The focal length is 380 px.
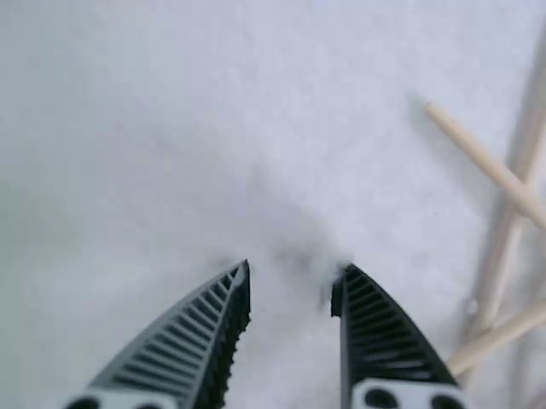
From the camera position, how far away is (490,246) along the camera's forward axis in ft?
0.426

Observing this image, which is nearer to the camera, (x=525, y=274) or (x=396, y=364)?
(x=396, y=364)

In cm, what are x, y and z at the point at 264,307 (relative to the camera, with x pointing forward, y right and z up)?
(13.6, -0.3, -3.6)

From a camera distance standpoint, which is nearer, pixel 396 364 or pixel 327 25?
pixel 396 364

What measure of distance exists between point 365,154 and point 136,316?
0.097m

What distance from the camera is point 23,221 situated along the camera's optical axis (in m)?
0.128

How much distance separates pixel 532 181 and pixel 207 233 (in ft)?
0.349

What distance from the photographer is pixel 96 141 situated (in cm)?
12.1

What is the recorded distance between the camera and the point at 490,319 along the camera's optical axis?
135 mm

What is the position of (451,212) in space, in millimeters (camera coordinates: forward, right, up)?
(127, 58, -2)

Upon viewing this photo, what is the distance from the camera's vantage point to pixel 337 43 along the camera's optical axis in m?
0.114

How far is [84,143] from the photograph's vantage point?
0.398 feet

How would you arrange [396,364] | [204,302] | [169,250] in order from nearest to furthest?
[396,364]
[204,302]
[169,250]

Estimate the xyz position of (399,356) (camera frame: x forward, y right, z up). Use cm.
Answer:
(8.6, 2.8, -3.4)

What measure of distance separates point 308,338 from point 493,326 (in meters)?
0.066

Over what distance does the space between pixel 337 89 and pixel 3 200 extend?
0.113 m

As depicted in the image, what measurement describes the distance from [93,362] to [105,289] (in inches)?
1.19

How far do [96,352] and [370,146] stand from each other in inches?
4.74

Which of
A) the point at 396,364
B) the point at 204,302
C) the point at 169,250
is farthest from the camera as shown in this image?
the point at 169,250

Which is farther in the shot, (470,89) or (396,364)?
(470,89)

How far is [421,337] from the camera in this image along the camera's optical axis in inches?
3.55

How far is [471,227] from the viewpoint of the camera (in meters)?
0.128

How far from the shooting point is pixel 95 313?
0.136 m
